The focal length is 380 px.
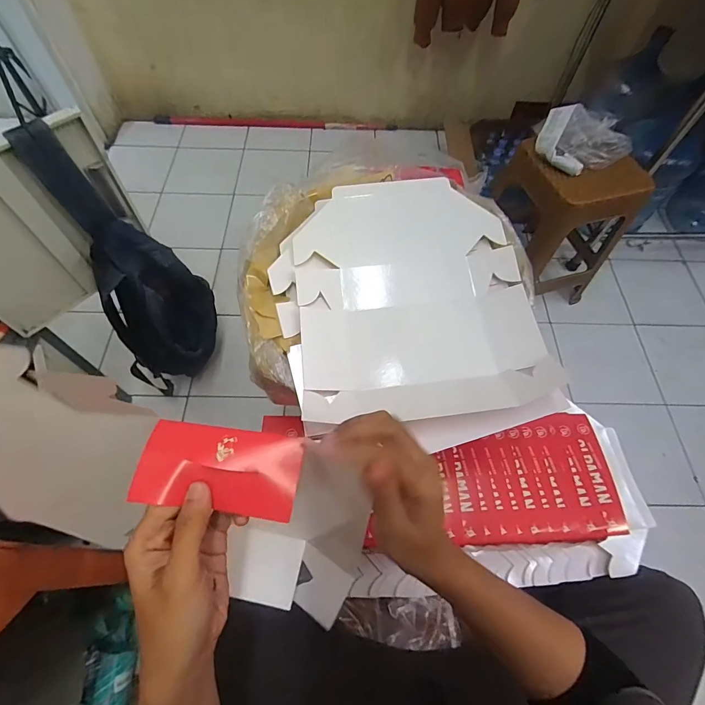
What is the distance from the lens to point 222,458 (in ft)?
0.860

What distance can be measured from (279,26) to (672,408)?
1.964m

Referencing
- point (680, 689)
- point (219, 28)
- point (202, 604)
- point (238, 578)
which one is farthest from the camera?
point (219, 28)

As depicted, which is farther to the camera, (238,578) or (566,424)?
(566,424)

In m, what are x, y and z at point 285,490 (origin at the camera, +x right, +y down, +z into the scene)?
(-0.046, 0.095, 0.263)

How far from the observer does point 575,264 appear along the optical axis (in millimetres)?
1356

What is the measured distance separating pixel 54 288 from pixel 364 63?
61.82 inches

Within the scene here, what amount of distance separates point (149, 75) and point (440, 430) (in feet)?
6.151

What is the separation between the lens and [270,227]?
505mm

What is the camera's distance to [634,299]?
1.680m

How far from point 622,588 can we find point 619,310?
3.358 ft

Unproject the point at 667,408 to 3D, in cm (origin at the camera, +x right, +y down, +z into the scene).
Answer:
(88.4, 15.7, 107.4)

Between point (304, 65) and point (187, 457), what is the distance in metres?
1.917

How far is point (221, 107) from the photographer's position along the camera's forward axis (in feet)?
5.581

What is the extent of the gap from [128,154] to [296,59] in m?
0.810

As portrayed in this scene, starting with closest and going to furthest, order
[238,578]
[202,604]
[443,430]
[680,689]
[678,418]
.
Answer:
[202,604]
[238,578]
[443,430]
[680,689]
[678,418]

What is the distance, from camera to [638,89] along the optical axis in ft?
4.319

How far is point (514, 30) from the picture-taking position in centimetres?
154.9

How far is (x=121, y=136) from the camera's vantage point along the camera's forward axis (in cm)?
158.6

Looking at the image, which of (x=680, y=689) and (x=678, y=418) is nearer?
(x=680, y=689)

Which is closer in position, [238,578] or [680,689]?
[238,578]

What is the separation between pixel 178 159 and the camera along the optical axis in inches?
60.61

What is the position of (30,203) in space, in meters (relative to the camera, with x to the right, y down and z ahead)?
(-0.529, -0.245, 0.626)
